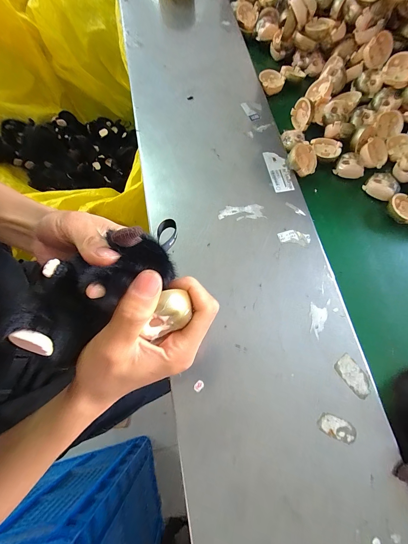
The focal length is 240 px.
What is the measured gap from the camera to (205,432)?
0.269m

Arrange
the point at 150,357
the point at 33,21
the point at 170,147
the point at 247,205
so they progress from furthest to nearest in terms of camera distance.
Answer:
the point at 33,21, the point at 170,147, the point at 247,205, the point at 150,357

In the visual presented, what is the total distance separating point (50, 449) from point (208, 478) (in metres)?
0.157

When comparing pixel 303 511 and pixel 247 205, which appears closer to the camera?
pixel 303 511

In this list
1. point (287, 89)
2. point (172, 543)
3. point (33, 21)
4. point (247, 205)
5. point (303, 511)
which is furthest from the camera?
point (172, 543)

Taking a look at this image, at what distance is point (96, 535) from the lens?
468mm

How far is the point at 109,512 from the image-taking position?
1.734 ft

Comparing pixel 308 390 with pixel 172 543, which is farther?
pixel 172 543

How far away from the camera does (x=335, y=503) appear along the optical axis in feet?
0.804

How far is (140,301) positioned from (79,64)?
0.875 metres

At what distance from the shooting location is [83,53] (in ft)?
2.304

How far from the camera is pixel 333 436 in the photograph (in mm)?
264

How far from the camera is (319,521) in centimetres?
24.2

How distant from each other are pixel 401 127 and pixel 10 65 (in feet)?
3.303

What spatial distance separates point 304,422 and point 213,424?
0.339 feet

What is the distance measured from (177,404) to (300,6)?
704mm

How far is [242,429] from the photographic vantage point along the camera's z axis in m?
0.269

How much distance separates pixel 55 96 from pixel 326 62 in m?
0.806

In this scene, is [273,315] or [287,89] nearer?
[273,315]

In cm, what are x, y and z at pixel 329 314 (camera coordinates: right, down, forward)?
(16.6, 5.5, 30.7)

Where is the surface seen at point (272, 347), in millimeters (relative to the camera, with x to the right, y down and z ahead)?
(86, 93, 295)

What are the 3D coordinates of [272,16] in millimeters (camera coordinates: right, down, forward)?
(145, -539, 495)

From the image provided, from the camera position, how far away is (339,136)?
1.300 feet
